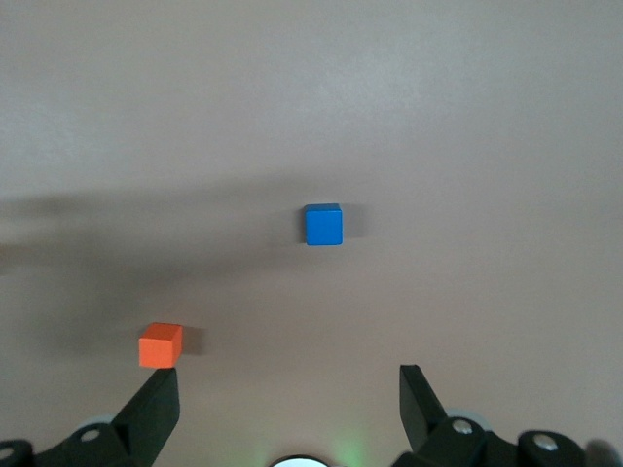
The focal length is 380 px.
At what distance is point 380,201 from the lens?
1.821 feet

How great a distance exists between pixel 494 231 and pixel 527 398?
317mm

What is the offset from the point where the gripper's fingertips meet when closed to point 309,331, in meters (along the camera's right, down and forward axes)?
(0.003, 0.096, 0.447)

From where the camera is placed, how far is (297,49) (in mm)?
499

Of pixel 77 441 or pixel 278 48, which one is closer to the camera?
pixel 77 441

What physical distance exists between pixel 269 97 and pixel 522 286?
48.1 centimetres

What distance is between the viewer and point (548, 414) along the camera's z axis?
0.657 metres

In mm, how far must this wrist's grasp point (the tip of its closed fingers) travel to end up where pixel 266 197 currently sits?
410

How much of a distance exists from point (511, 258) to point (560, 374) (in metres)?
0.238

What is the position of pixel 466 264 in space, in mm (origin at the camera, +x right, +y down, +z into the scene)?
(236, 45, 581)

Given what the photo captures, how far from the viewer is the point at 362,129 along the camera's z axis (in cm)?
52.8

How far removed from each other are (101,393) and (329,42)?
668 mm

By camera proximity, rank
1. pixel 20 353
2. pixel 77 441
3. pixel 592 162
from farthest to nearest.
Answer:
1. pixel 20 353
2. pixel 592 162
3. pixel 77 441

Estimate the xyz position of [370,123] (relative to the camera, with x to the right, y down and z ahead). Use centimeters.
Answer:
(7.9, -15.6, 52.5)

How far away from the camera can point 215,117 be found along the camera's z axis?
522mm

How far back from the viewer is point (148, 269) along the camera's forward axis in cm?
58.1

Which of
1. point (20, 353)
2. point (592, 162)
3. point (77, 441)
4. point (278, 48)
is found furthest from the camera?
point (20, 353)

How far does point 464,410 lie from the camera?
2.146 ft

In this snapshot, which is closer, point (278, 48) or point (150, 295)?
point (278, 48)

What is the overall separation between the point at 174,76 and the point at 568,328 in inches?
28.21

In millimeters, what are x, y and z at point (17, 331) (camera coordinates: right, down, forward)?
(-483, 157, 606)

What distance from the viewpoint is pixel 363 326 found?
1.997ft

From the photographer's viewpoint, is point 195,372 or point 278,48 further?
point 195,372

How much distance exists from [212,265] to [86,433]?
48.9 centimetres

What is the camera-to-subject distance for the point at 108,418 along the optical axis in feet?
2.141

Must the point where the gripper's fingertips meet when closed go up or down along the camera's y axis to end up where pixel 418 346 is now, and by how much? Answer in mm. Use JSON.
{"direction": "down", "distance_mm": 125}

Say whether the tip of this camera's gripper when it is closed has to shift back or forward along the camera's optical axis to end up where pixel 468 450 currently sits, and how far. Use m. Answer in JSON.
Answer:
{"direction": "back", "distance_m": 0.069}
